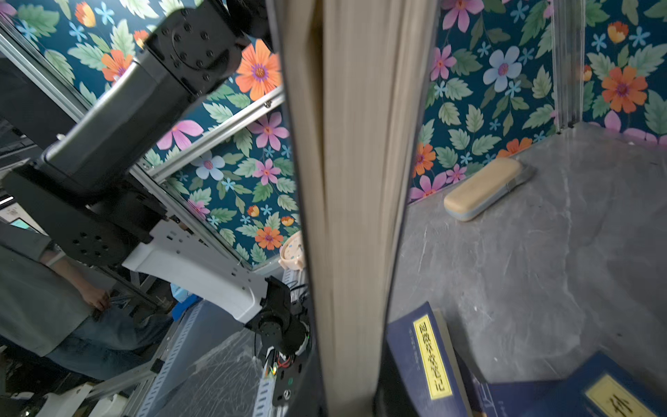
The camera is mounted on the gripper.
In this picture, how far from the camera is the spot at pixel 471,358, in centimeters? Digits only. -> 33.3
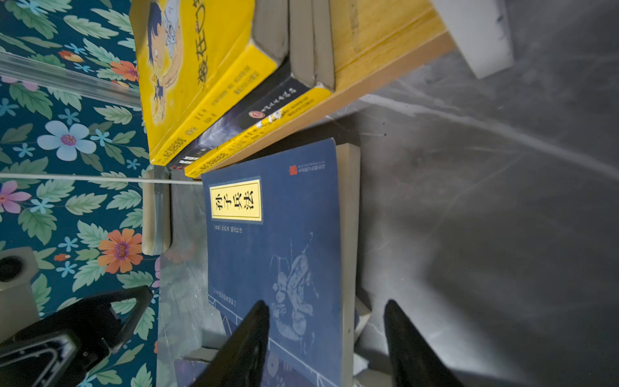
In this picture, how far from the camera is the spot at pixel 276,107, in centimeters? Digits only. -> 11.1
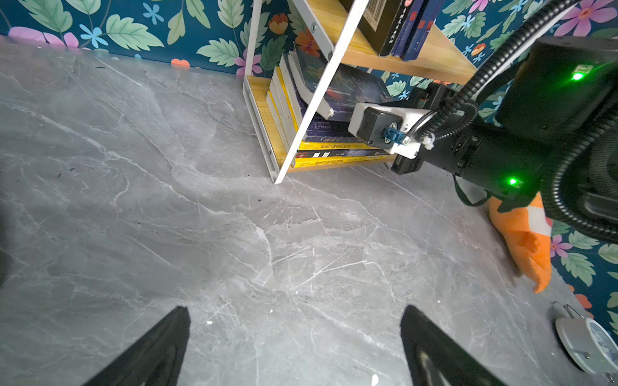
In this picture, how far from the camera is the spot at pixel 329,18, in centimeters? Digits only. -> 20.8
